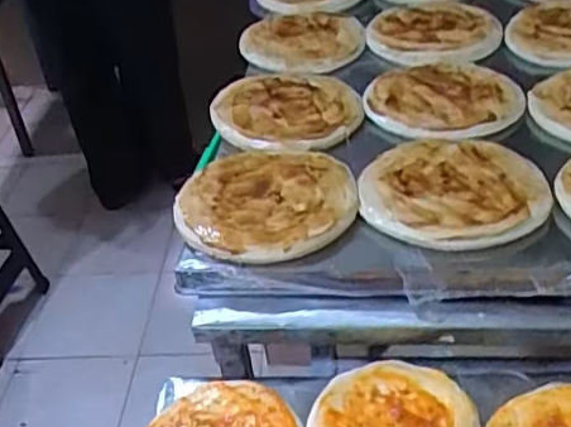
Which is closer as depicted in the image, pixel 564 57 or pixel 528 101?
pixel 528 101

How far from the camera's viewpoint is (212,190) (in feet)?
2.702

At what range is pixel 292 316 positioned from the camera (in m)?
0.736

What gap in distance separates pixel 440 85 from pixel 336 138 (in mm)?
181

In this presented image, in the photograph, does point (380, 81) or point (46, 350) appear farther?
point (46, 350)

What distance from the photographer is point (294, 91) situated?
1.017 meters

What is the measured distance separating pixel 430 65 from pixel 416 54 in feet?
0.121

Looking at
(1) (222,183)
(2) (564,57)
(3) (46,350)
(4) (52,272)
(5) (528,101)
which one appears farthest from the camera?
(4) (52,272)

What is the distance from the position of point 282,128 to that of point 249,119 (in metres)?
0.054

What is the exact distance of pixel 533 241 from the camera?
723 millimetres

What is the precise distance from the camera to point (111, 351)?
1.815 metres

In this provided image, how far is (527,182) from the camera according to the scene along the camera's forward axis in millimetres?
768

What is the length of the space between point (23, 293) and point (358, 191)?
1559 millimetres

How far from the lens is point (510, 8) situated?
115.8 centimetres

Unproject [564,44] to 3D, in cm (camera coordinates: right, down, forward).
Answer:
(40.1, -24.3, 104.2)

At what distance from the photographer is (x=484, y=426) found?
630mm

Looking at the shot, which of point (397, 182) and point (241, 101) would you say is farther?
point (241, 101)

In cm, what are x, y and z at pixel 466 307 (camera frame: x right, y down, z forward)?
(17.6, 9.1, 70.3)

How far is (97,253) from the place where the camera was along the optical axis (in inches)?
85.27

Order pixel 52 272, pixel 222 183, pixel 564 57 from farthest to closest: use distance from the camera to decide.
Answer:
1. pixel 52 272
2. pixel 564 57
3. pixel 222 183

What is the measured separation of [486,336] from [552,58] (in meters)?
0.499

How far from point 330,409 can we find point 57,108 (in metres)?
2.416

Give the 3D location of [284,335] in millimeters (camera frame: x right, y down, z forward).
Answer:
(-1, 122, 721)
